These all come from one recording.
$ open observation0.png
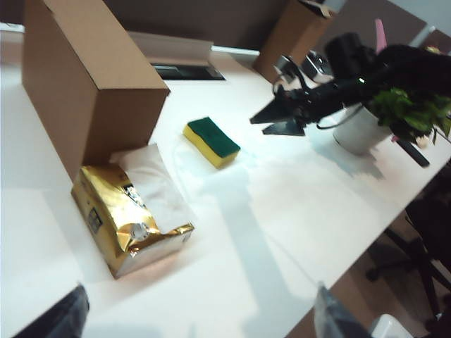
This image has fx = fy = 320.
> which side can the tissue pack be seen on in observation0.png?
left
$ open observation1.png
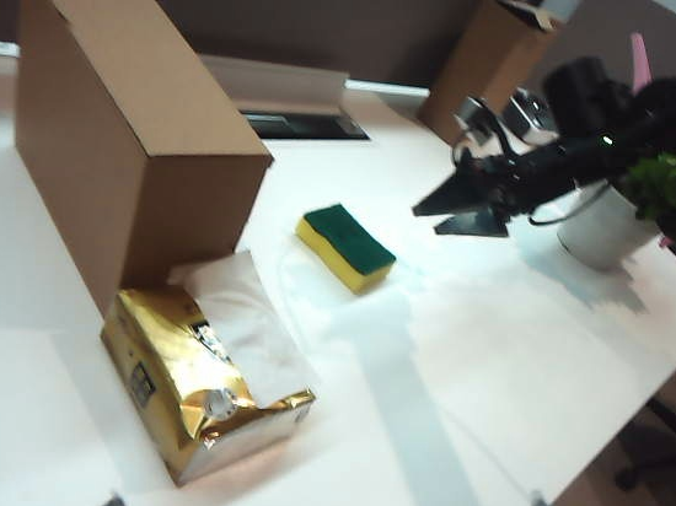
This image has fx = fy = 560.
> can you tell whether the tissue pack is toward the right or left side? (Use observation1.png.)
left
